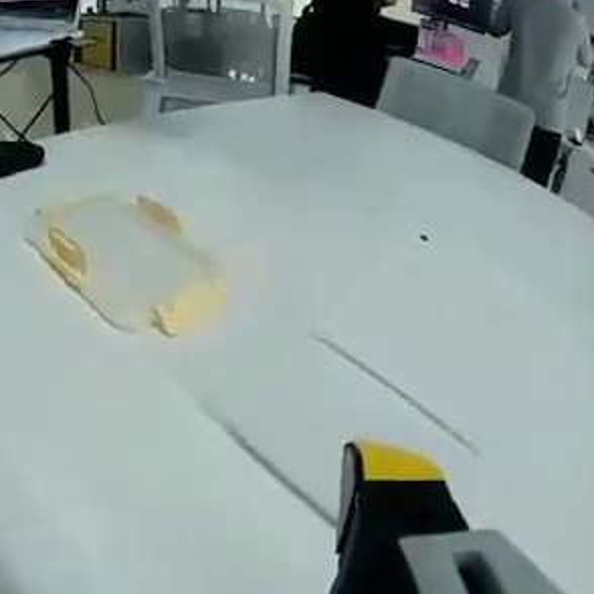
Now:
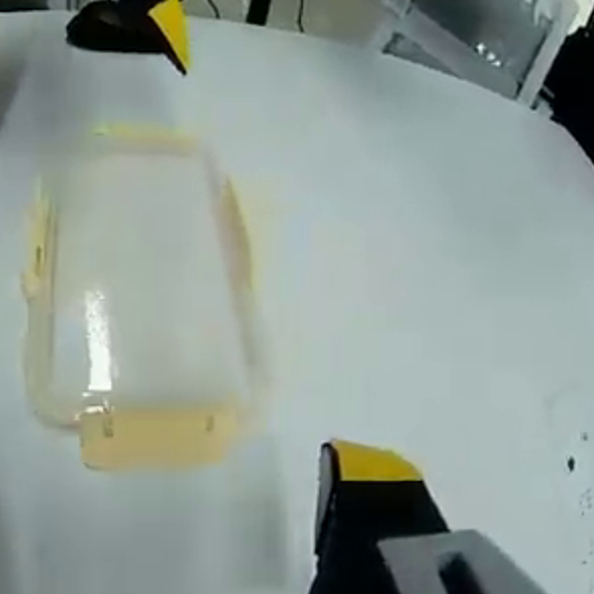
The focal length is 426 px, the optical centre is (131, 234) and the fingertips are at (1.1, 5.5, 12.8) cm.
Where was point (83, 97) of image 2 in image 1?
[14, 200]
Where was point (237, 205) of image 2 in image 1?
[153, 202]
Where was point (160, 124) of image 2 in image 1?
[71, 196]
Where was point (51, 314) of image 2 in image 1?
[97, 283]
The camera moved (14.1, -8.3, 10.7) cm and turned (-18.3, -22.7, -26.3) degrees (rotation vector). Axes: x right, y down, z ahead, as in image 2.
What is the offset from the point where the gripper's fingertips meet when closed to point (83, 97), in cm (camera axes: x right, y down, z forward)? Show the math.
Match in image 1: (14, 200)
Lens distortion: small
Corrected for the turn = (14, 200) rotated by (18.3, 22.7, 26.3) degrees = (241, 46)
Shift in x = 241 - 83 = 158 px
Pixels from centre = 241 - 131 = 110 px
Depth = (focal length * move right - pixels from centre * move ahead) / shift = (426 * 14.1 - 110 * 10.7) / 158 = (6006.6 - 1177) / 158 = 4829.6 / 158 = 30.6 cm
Right of the camera ~ -3.5 cm
Down from the camera ~ -10.3 cm
From the fingertips = (right, down, depth) - fingertips = (-3.5, -10.3, 30.6) - (1.1, 5.5, 12.8) = (-4.6, -15.8, 17.8) cm
Between the fingers? no
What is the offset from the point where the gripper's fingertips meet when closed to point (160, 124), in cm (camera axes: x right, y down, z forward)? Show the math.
Match in image 1: (71, 196)
Lens distortion: small
Corrected for the turn = (71, 196) rotated by (18.3, 22.7, 26.3) degrees = (301, 64)
Shift in x = 301 - 160 = 141 px
Pixels from centre = 301 - 131 = 170 px
Depth = (focal length * move right - pixels from centre * move ahead) / shift = (426 * 14.1 - 170 * 10.7) / 141 = (6006.6 - 1819) / 141 = 4187.6 / 141 = 29.7 cm
Right of the camera ~ 2.1 cm
Down from the camera ~ -7.9 cm
From the fingertips = (right, down, depth) - fingertips = (2.1, -7.9, 29.7) - (1.1, 5.5, 12.8) = (1.0, -13.4, 16.9) cm
Between the fingers? no
